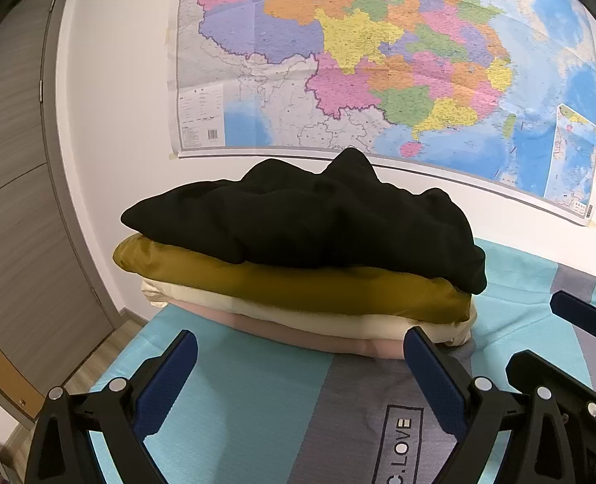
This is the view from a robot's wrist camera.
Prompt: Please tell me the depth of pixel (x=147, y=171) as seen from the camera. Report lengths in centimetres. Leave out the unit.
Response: 62.9

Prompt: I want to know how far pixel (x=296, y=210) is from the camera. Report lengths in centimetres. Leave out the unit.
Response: 24.4

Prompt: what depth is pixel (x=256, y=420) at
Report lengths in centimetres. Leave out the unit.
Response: 19.3

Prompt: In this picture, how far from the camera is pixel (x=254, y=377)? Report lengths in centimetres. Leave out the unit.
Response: 23.4

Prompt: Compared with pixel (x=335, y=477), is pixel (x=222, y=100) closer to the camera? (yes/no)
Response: No

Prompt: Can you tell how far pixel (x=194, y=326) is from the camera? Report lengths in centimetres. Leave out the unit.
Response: 29.5

